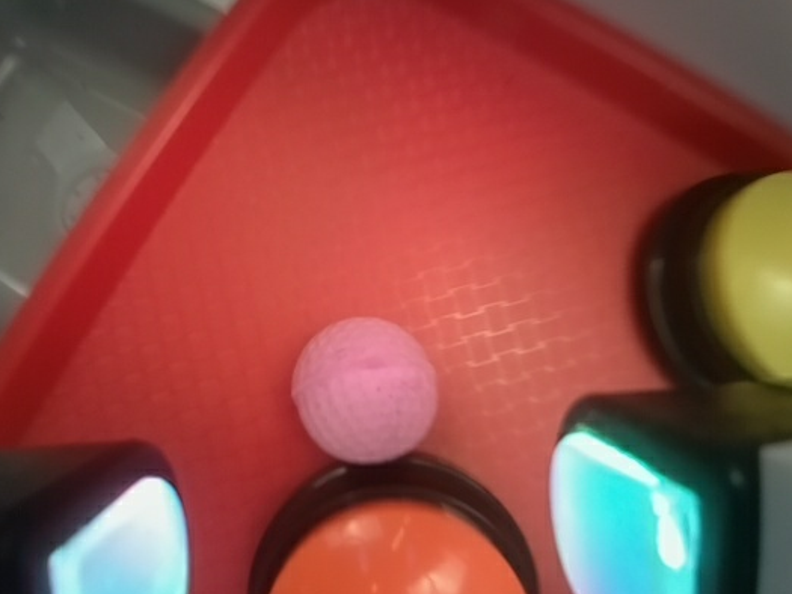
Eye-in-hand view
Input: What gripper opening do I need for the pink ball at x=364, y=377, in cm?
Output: To grasp the pink ball at x=364, y=377, the gripper must open about 3.9 cm.
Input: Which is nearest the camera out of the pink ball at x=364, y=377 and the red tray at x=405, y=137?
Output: The pink ball at x=364, y=377 and the red tray at x=405, y=137 differ in depth, and the closer of them is the pink ball.
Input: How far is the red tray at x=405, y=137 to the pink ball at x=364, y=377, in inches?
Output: The Euclidean distance from the red tray at x=405, y=137 to the pink ball at x=364, y=377 measures 3.7 in.
